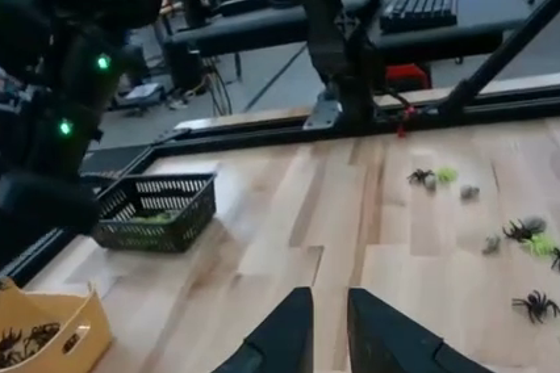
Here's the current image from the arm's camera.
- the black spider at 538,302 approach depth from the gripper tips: 19.4 centimeters.
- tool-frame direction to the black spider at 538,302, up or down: Down.
